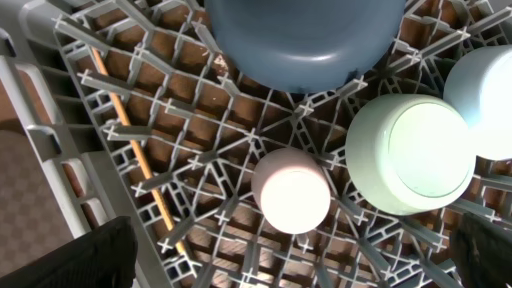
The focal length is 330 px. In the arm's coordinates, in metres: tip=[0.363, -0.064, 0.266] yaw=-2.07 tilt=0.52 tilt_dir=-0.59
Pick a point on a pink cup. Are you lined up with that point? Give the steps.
Pink cup: at (290, 189)
Going straight down, the gripper lands at: (279, 185)
Gap right in the image ≈ 0.009 m
Gap up in the image ≈ -0.003 m
Image right, in the arm's axes = (cos(yaw), sin(yaw)) = (cos(-2.07), sin(-2.07)) = (-0.479, -0.878)
Image up, in the arm's axes = (-sin(yaw), cos(yaw)) = (0.878, -0.479)
Move = gap right × image right + gap up × image up = 0.009 × (-0.479, -0.878) + (-0.003) × (0.878, -0.479) = (-0.007, -0.006) m
New position = tip + move = (0.363, -0.064) + (-0.007, -0.006) = (0.356, -0.070) m
Distance to move = √((-0.007)² + (-0.006)²) = 0.009 m
Lined up (within 0.02 m)? 0.009 < 0.02, so yes
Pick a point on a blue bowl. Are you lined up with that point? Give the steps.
Blue bowl: at (306, 1)
Going straight down, the gripper lands at: (279, 185)
Gap right in the image ≈ 0.022 m
Gap up in the image ≈ 0.156 m
Image right, in the arm's axes = (cos(yaw), sin(yaw)) = (cos(-2.07), sin(-2.07)) = (-0.479, -0.878)
Image up, in the arm's axes = (-sin(yaw), cos(yaw)) = (0.878, -0.479)
Move = gap right × image right + gap up × image up = 0.022 × (-0.479, -0.878) + 0.156 × (0.878, -0.479) = (0.126, -0.094) m
New position = tip + move = (0.363, -0.064) + (0.126, -0.094) = (0.489, -0.158) m
Distance to move = √(0.126² + (-0.094)²) = 0.157 m
Lined up (within 0.02 m)? 0.157 ≥ 0.02, so no
